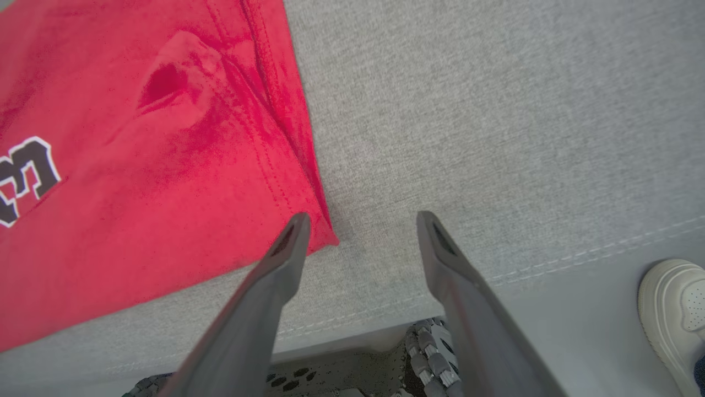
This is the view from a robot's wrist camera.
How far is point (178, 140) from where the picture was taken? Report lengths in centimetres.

13.6 cm

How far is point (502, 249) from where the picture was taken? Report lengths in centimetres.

11.8 cm

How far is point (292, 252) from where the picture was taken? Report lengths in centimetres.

8.5 cm

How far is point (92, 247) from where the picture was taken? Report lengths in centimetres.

15.2 cm

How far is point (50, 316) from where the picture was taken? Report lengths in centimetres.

16.3 cm

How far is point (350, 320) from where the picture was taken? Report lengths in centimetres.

13.5 cm

